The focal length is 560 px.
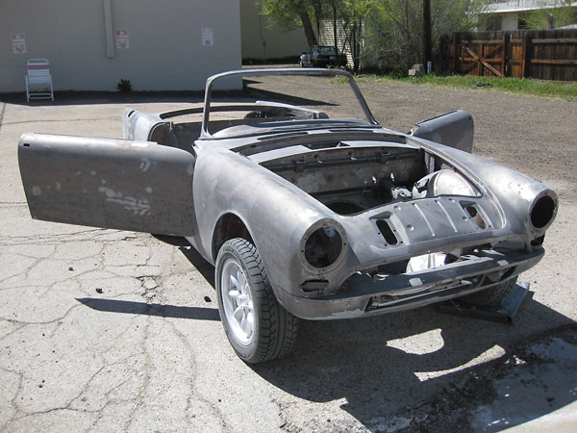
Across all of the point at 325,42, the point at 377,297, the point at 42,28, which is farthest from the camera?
the point at 325,42

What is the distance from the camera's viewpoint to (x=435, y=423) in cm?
268

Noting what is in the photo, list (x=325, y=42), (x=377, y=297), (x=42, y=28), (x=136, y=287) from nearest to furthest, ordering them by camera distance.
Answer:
(x=377, y=297) < (x=136, y=287) < (x=42, y=28) < (x=325, y=42)

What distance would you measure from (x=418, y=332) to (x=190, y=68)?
55.5ft

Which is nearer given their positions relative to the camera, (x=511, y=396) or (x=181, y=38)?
(x=511, y=396)

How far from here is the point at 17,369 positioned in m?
3.15

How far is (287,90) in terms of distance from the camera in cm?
1902

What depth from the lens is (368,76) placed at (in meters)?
24.9

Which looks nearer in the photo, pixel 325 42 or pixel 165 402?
pixel 165 402

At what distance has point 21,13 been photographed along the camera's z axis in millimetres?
16906

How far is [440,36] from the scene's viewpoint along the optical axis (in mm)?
24562

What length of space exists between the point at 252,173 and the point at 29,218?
137 inches

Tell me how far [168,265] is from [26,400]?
1.84m

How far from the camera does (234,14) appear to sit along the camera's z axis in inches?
737

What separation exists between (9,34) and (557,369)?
18069mm

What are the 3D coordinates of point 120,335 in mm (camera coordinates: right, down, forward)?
(-1049, 742, 3514)

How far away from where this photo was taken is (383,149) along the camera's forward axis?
405 centimetres

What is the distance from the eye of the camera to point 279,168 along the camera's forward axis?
3.71 metres

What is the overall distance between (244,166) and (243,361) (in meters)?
1.13

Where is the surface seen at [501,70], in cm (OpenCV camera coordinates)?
(807, -552, 2130)

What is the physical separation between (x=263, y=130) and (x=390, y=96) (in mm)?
13289

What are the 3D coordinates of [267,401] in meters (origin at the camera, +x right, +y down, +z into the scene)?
(-0.11, 0.94, 2.87)
